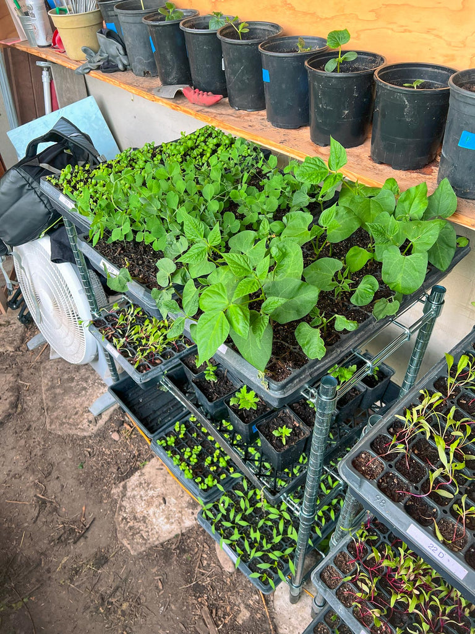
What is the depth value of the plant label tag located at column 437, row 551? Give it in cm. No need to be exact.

81

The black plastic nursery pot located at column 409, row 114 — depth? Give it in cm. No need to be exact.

102

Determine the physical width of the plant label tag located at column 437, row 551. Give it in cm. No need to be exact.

2

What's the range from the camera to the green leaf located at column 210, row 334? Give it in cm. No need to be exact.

86

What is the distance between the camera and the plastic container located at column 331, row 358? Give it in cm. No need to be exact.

93

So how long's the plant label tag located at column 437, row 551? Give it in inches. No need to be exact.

4

